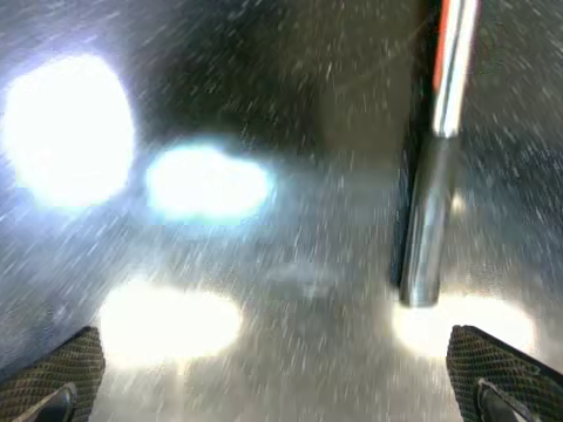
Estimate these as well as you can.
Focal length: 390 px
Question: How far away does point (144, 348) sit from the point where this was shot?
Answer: That's 15.9 centimetres.

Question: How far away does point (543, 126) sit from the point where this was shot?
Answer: That's 14.3 centimetres.

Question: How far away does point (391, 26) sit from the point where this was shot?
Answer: That's 12.0 centimetres.

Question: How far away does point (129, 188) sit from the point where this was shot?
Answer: That's 13.0 centimetres.

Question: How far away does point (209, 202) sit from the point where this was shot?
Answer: That's 13.6 centimetres.

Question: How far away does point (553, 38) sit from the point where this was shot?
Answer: That's 12.9 centimetres.

